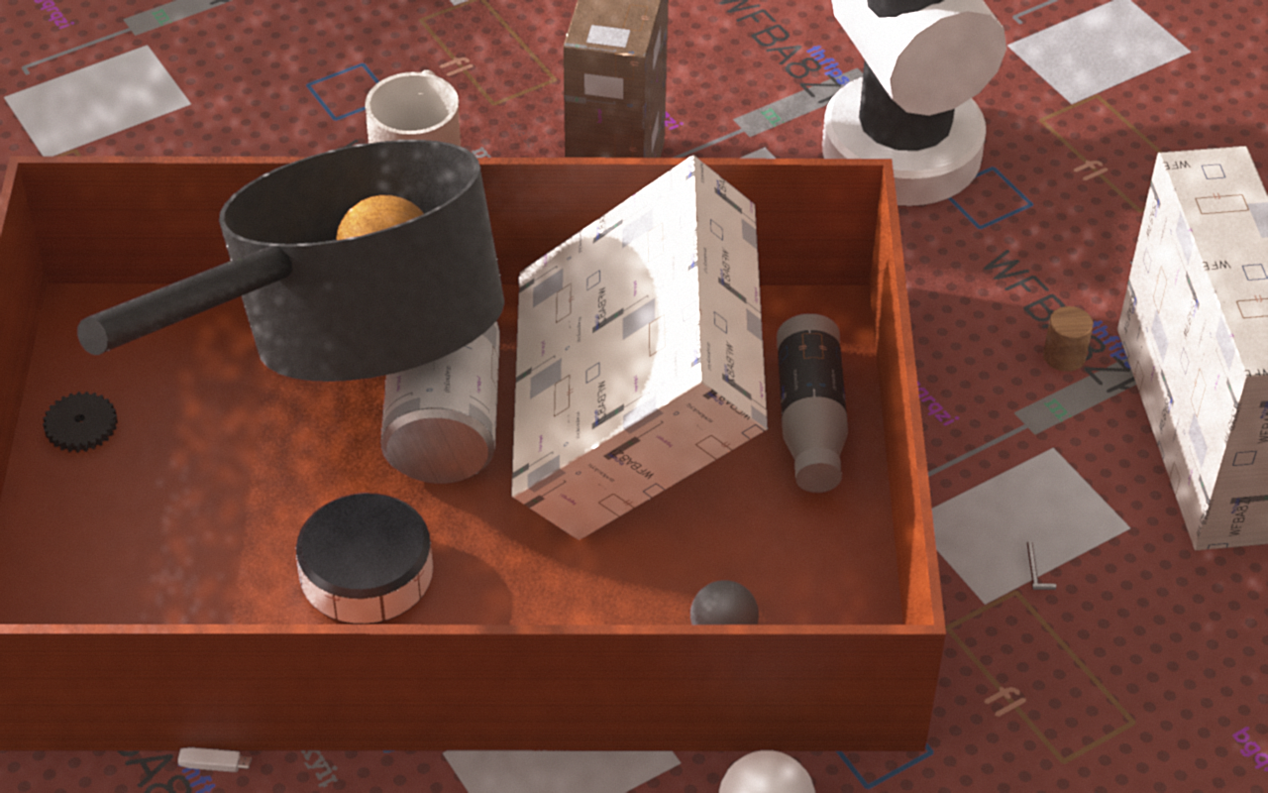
the gear @ column 77, row 432 depth (from camera): 1.63 metres
distance camera to the hex key @ column 1034, row 571: 1.57 metres
measured depth of the can @ column 444, row 413: 1.56 metres
viewer distance to the spot at pixel column 651, row 454: 1.52 metres
measured depth of the spot at pixel column 170, row 208: 1.68 metres
the spot at pixel column 196, row 393 depth: 1.66 metres
